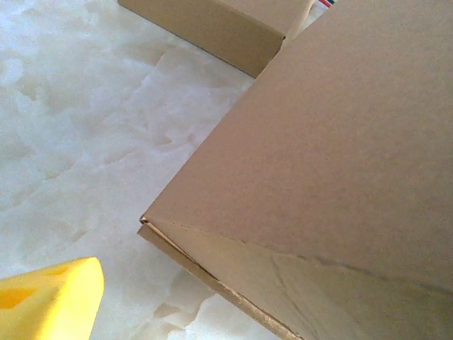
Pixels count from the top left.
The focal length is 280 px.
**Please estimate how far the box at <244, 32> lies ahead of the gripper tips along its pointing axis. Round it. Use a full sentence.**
Projected onto the approach axis, the distance from the fingertips to the box at <244, 32> comes to 18 cm.

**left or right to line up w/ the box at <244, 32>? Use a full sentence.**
With respect to the fingers, the box at <244, 32> is located on the right.

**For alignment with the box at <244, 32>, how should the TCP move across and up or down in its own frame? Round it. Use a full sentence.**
In the gripper frame, pointing the fingers straight at the box at <244, 32> calls for a shift of 2 cm right and 8 cm up.

